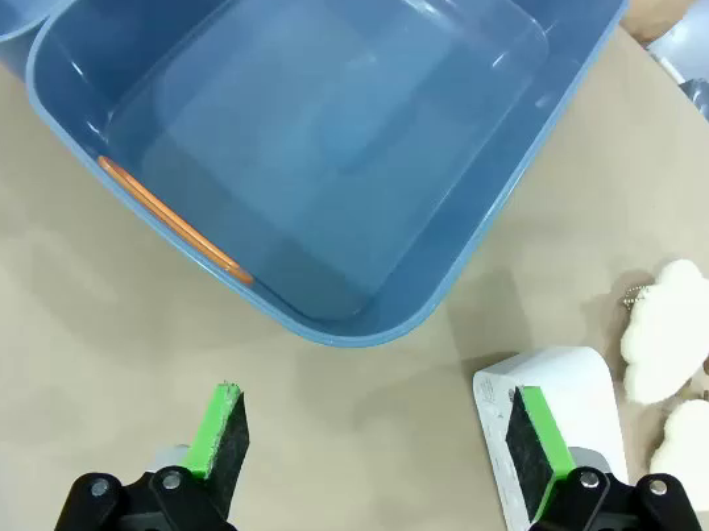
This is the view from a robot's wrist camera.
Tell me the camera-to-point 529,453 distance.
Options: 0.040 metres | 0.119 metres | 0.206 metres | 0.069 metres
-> 0.119 metres
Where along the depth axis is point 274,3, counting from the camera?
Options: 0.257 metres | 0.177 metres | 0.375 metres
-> 0.257 metres
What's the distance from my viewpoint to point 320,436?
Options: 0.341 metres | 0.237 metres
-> 0.237 metres
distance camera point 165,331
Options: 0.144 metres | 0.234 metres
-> 0.234 metres
